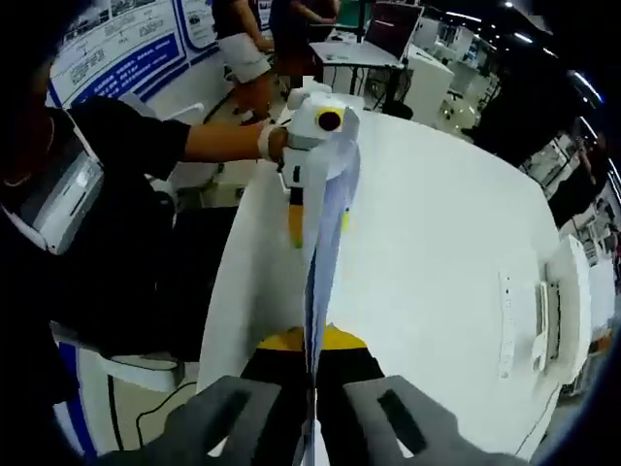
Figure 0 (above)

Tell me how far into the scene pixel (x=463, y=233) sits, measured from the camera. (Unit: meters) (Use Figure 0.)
0.342 m.
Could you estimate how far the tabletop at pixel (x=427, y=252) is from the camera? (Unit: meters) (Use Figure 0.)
0.323 m.
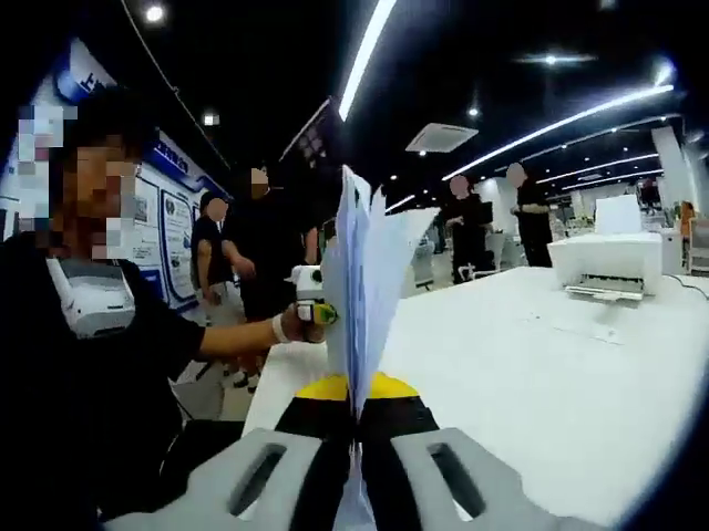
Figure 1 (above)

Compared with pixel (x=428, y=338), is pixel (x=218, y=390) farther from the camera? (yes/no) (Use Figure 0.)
No.
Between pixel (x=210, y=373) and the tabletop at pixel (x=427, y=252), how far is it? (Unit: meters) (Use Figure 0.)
0.412 m.
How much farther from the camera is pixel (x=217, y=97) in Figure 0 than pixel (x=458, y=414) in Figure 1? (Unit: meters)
1.563 m.
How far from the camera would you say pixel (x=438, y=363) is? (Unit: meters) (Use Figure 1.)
0.346 m.
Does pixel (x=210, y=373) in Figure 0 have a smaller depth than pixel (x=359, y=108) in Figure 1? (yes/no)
Yes.
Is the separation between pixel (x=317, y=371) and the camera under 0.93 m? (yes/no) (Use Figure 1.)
Yes.
